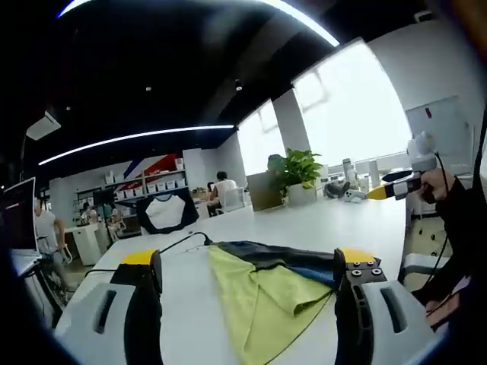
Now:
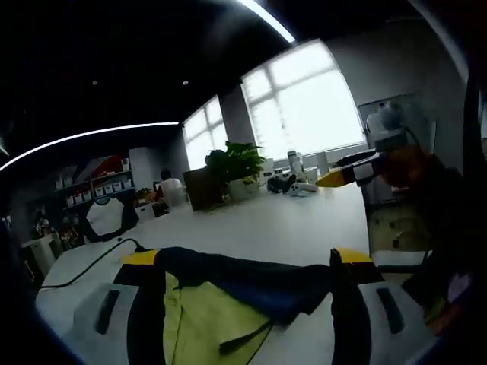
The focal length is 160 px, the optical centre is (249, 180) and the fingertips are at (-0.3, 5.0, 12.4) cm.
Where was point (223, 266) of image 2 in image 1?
[290, 254]
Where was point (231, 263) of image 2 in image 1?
[297, 252]
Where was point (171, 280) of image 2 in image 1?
[248, 266]
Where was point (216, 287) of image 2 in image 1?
[286, 269]
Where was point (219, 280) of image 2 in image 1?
[288, 265]
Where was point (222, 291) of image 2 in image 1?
[292, 272]
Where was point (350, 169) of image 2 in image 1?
[391, 186]
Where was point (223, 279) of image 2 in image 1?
[290, 263]
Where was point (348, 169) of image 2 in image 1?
[389, 186]
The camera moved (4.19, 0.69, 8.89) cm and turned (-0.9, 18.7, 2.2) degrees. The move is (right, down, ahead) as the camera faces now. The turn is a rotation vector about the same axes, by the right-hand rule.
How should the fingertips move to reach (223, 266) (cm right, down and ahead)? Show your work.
Same point in image 1: (290, 254)
Lens distortion: too large to triangulate
Depth by eye ~ 27.3 cm
Right of the camera ~ -4.9 cm
Down from the camera ~ 16.5 cm
From the fingertips = (right, down, depth) - fingertips = (-4.9, 16.5, 27.3) - (-0.3, 5.0, 12.4) = (-4.6, 11.5, 14.9) cm
Between the fingers? no
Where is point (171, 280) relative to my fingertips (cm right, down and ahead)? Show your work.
Same point in image 1: (248, 266)
Lens distortion: too large to triangulate
Depth by eye ~ 24.1 cm
Right of the camera ~ -15.2 cm
Down from the camera ~ 19.7 cm
From the fingertips = (right, down, depth) - fingertips = (-15.2, 19.7, 24.1) - (-0.3, 5.0, 12.4) = (-14.9, 14.7, 11.7) cm
Between the fingers? no
